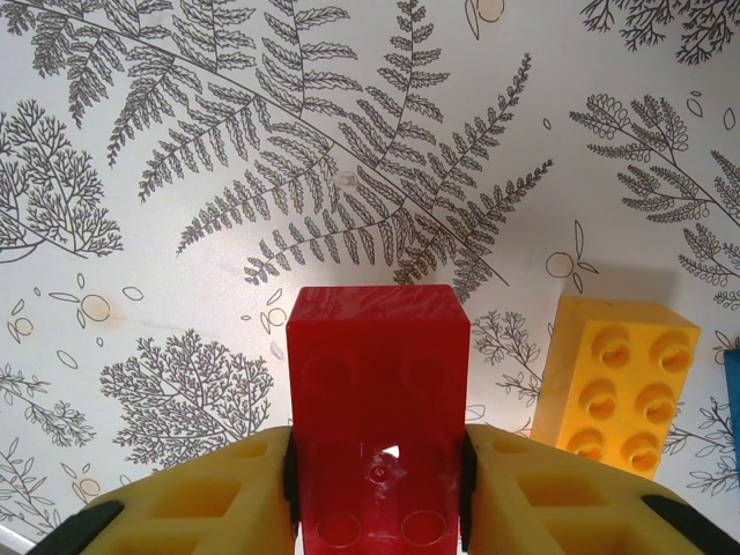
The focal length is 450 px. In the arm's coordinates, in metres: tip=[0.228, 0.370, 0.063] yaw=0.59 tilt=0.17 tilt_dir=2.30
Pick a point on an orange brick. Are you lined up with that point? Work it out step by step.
Orange brick: at (619, 382)
Going straight down, the gripper lands at: (379, 449)
Error right in the image ≈ 0.065 m
Error up in the image ≈ -0.003 m
Image right, in the arm's axes = (cos(yaw), sin(yaw)) = (cos(0.59), sin(0.59)) = (0.831, 0.556)
Image up, in the arm's axes = (-sin(yaw), cos(yaw)) = (-0.556, 0.831)
Move = error right * image right + error up * image up = 0.065 * (0.831, 0.556) + (-0.003) * (-0.556, 0.831) = (0.056, 0.034) m
Goal = tip + move = (0.228, 0.370) + (0.056, 0.034) = (0.284, 0.404) m
Distance to move = sqrt(0.056^2 + 0.034^2) = 0.066 m
Lined up (within 0.02 m)? 0.066 >= 0.02, so no
